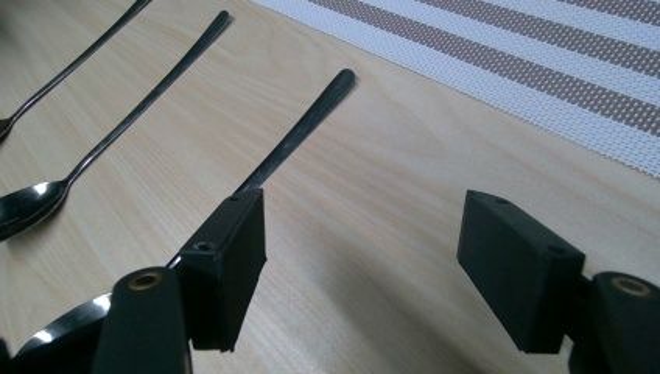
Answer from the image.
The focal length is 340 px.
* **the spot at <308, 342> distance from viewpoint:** 11.9 cm
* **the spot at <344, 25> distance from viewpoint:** 17.6 cm
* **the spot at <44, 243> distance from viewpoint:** 17.5 cm
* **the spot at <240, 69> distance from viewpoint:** 18.5 cm
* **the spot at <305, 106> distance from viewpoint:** 16.2 cm
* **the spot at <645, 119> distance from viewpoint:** 11.8 cm
